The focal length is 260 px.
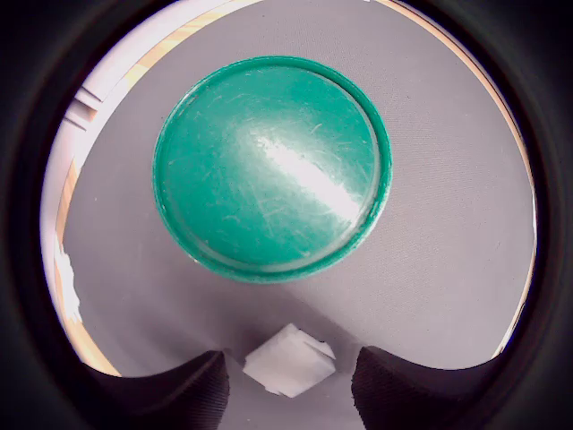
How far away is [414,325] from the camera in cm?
8.4

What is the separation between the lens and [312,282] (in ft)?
0.276

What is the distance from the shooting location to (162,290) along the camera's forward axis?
3.26 inches

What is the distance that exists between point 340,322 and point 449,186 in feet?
0.241

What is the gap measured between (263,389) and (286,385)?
17 mm

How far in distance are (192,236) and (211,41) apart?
103 mm

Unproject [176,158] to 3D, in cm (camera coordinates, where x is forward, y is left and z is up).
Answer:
(8.1, 4.1, 2.3)

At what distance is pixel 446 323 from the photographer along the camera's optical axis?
0.084 metres

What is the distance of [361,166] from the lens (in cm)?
8.3

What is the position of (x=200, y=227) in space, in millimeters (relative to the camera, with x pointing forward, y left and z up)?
(81, 29, -2)

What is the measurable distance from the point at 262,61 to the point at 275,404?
0.149 m

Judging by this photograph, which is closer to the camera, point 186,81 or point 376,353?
point 376,353

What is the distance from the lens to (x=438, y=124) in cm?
8.8

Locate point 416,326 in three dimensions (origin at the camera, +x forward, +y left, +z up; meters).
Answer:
(0.084, -0.054, -0.045)

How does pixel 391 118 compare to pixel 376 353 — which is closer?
pixel 376 353

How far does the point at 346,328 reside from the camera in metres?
0.083

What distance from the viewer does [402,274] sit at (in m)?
0.085

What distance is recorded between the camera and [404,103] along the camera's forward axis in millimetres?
88

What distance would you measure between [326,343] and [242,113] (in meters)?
0.090

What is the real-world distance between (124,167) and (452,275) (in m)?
0.155
